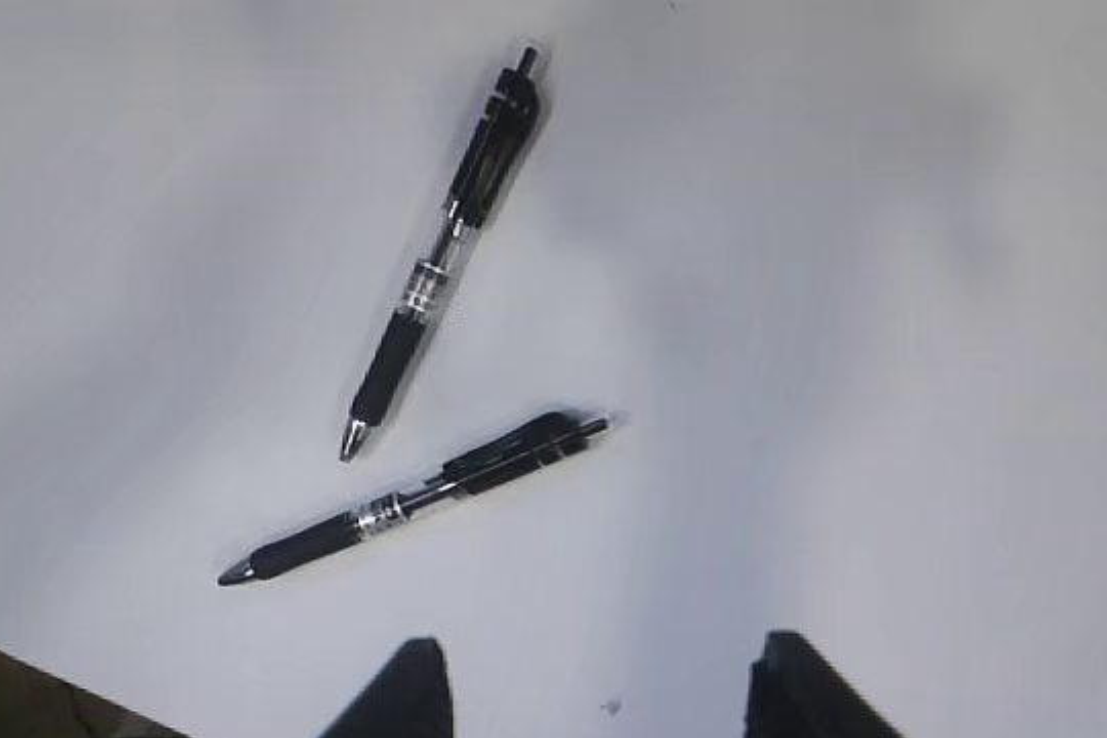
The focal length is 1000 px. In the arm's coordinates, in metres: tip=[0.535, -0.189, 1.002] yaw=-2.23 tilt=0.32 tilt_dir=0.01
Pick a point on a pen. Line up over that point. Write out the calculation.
Pen: at (509, 113)
Going straight down, the gripper lands at: (713, 420)
Error right in the picture ~ -0.066 m
Error up in the picture ~ 0.097 m
Picture right, in the arm's axes = (cos(yaw), sin(yaw)) = (cos(-2.23), sin(-2.23)) = (-0.612, -0.790)
Picture up, in the arm's axes = (-sin(yaw), cos(yaw)) = (0.790, -0.612)
Move = error right * picture right + error up * picture up = -0.066 * (-0.612, -0.790) + 0.097 * (0.790, -0.612) = (0.117, -0.007) m
Goal = tip + move = (0.535, -0.189) + (0.117, -0.007) = (0.652, -0.196) m
Length of the move = sqrt(0.117**2 + (-0.007)**2) = 0.117 m
Lined up to begin with (within 0.02 m)? 0.117 >= 0.02, so no
